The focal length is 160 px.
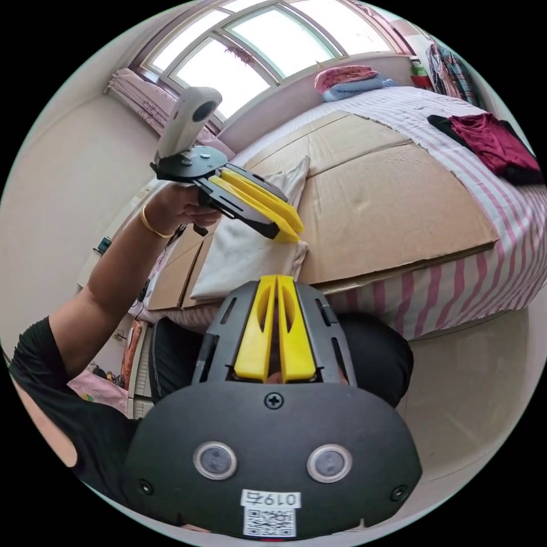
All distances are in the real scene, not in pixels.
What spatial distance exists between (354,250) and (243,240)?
0.416m

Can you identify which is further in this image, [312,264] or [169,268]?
[169,268]

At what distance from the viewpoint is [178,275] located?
1047mm

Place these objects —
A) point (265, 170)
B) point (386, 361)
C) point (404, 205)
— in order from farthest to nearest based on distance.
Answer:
point (265, 170) → point (404, 205) → point (386, 361)

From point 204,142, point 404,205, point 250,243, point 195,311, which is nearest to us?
point 404,205

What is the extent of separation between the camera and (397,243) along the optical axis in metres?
0.288

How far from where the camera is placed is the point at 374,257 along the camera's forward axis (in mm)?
315

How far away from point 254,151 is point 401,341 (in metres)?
2.908

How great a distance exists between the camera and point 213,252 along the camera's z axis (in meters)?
0.753

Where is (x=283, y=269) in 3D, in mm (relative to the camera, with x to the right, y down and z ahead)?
(23, -19, 401)

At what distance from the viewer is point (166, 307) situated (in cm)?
93.9

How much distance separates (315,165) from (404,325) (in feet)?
2.411

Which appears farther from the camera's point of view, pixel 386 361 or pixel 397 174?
pixel 397 174

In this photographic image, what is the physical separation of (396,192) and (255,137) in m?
4.088

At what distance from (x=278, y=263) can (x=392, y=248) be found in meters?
0.280

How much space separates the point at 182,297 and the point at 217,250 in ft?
1.250

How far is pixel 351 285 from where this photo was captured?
0.333 metres

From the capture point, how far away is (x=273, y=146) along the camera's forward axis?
140.5 centimetres

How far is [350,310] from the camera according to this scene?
387 mm

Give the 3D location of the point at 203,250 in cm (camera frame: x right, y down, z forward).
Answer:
(-45.8, -17.4, 96.5)

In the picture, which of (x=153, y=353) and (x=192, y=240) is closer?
(x=153, y=353)

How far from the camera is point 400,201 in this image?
1.024 ft

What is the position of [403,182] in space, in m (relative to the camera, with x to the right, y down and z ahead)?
(0.368, -0.270, 0.320)
